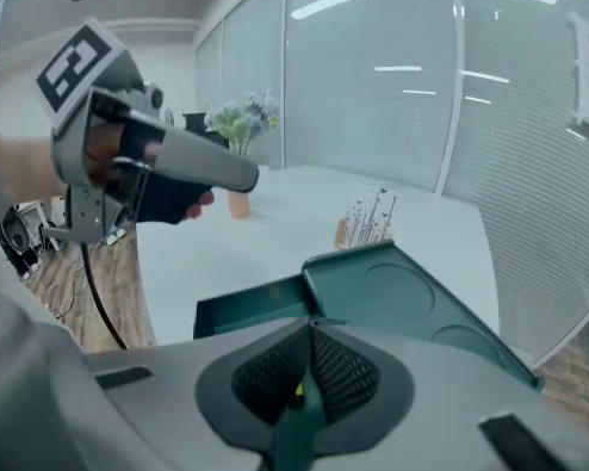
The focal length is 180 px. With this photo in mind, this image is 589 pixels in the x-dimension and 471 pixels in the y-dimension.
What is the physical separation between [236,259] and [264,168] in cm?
133.2

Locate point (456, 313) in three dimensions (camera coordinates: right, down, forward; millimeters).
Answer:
(163, 81, 135)

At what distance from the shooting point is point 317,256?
21.1 cm

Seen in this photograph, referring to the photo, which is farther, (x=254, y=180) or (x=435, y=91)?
(x=435, y=91)

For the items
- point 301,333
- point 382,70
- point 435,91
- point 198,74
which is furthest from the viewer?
point 198,74

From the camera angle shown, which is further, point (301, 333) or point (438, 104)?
point (438, 104)

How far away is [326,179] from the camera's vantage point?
844 millimetres

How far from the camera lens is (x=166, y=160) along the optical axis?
0.313ft

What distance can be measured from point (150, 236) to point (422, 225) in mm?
742

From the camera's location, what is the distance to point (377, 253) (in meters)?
0.227

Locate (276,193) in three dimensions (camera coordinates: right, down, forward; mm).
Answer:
(-70, -155, 657)

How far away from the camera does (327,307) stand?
0.539 feet

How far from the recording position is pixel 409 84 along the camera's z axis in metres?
0.562

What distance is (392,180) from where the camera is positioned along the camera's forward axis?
82.3 centimetres

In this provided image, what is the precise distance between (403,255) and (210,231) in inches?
16.35

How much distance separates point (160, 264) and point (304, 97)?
4.020 ft

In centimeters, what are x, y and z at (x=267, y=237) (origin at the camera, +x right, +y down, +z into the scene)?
(-6.0, 0.5, 40.0)

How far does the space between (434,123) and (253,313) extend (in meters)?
0.947

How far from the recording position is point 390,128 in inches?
28.40

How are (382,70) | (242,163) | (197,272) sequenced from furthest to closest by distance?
(382,70) → (197,272) → (242,163)

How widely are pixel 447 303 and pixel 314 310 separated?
16.2cm

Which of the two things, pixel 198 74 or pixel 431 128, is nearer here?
pixel 431 128

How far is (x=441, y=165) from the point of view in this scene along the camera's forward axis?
616 millimetres
